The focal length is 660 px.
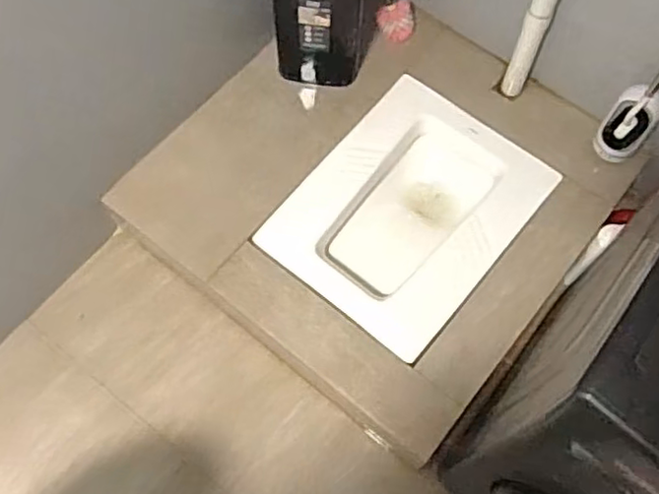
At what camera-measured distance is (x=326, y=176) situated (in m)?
1.527

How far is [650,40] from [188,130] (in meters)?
1.038

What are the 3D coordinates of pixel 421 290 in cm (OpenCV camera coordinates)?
(20.0, 9.6, 143.5)

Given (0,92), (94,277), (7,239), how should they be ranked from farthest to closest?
(94,277)
(7,239)
(0,92)

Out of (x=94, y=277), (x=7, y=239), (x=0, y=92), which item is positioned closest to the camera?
(x=0, y=92)

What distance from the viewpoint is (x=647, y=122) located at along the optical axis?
1.442 metres

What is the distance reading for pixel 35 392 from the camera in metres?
1.466

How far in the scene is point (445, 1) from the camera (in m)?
1.665

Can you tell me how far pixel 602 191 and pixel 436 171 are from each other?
1.346ft

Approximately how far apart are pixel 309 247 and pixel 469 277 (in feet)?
1.180

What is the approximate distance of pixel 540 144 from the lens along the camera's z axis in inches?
66.41

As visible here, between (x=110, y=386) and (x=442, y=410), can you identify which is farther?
(x=110, y=386)

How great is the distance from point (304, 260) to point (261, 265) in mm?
97

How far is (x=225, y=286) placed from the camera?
1413 millimetres

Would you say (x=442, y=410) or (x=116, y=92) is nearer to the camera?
(x=442, y=410)

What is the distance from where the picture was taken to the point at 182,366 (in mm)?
1496

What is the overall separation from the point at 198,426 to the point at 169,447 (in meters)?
0.072

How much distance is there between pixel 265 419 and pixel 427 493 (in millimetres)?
380

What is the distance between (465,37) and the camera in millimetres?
1701

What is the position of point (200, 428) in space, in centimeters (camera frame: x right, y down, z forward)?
(-28.2, 39.8, 145.5)

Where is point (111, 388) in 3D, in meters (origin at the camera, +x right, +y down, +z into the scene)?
(-0.475, 0.309, 1.458)

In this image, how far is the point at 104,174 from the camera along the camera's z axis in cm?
152.2

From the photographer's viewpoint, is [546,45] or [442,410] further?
[546,45]
